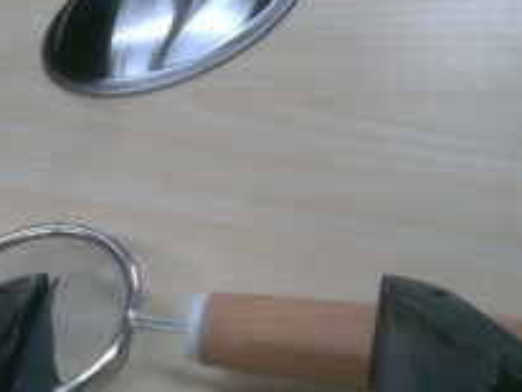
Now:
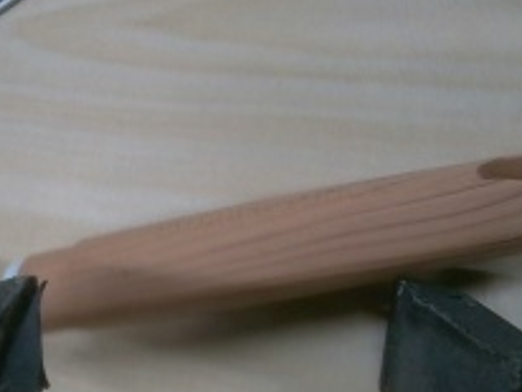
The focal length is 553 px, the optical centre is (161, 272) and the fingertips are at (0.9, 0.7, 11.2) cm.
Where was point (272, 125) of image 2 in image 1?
[403, 175]
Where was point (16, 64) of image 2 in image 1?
[188, 117]
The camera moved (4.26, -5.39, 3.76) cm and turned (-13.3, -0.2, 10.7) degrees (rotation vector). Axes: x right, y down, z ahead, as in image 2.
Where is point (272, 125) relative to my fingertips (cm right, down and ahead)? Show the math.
Same point in image 1: (403, 175)
Lens distortion: small
With the camera's turn undone = (403, 175) rotated by (13.3, 0.2, -10.7) degrees = (389, -14)
Disparity in y = -14 - 125 = -139 px
Pixels from centre = -14 - 272 = -286 px
Depth = (focal length × move down - pixels from centre × move ahead) / disparity = (553 × (-5.39) - (-286) × 3.76) / (-139) = (-2980.67 - (-1075.36)) / (-139) = -1905.31 / (-139) = 13.7 cm
Right of the camera = (x - centre x) × depth / focal length = (272 - 161) × 13.7 / 553 = 2.7 cm
Down from the camera = (y - centre y) × depth / focal length = (125 - 272) × 13.7 / 553 = -3.6 cm
From the fingertips = (right, down, depth) - fingertips = (2.7, -3.6, 13.7) - (0.9, 0.7, 11.2) = (1.8, -4.3, 2.5) cm
Between the fingers? no
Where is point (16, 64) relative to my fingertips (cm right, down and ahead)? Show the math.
Same point in image 1: (188, 117)
Lens distortion: small
With the camera's turn undone = (188, 117) rotated by (13.3, 0.2, -10.7) degrees = (148, -36)
Disparity in x = 148 - 16 = 132 px
Pixels from centre = 148 - 161 = -13 px
Depth = (focal length × move right - pixels from centre × move ahead) / disparity = (553 × 4.26 - (-13) × 3.76) / 132 = (2355.78 - (-48.88)) / 132 = 2404.66 / 132 = 18.2 cm
Right of the camera = (x - centre x) × depth / focal length = (16 - 161) × 18.2 / 553 = -4.8 cm
Down from the camera = (y - centre y) × depth / focal length = (64 - 272) × 18.2 / 553 = -6.8 cm
From the fingertips = (right, down, depth) - fingertips = (-4.8, -6.8, 18.2) - (0.9, 0.7, 11.2) = (-5.7, -7.5, 7.0) cm
Between the fingers? no
